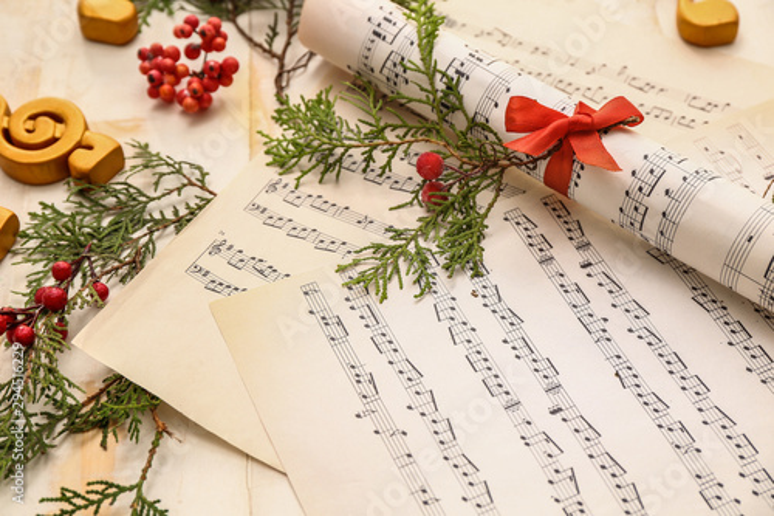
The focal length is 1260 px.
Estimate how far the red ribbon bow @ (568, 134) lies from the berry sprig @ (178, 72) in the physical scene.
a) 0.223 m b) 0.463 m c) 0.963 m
a
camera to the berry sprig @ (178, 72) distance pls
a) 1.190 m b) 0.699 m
b
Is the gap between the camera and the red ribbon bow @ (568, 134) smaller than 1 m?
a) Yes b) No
a
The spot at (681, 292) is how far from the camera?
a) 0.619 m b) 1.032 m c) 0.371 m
a
